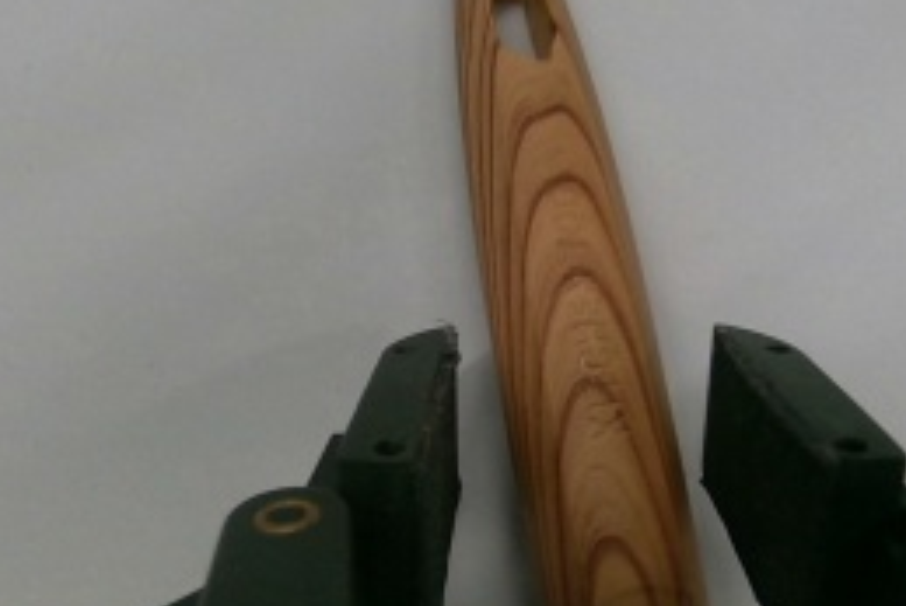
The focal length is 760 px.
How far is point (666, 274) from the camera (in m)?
0.123
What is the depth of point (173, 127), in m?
0.127
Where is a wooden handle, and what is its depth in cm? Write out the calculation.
Pixel: (575, 366)
Edges: (499, 363), (650, 334)
Span in the image = √((650 − 499)² + (363 − 334)²) = 154 px
Actual span ≈ 2.1 cm
Depth = focal length × actual span / span in the image = 760 × 2.1 / 154 = 10.4 cm
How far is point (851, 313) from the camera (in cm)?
12.1
